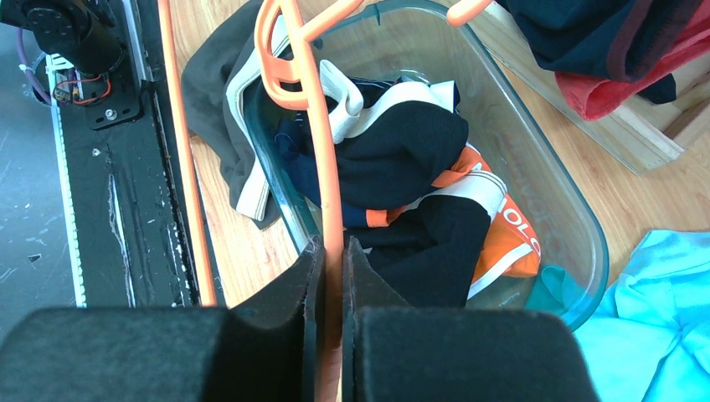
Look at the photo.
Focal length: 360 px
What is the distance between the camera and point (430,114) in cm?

approximately 30.6 cm

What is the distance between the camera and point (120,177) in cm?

approximately 44.1 cm

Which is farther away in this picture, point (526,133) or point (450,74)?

point (450,74)

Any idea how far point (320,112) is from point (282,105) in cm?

approximately 2.8 cm

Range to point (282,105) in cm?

approximately 15.8 cm

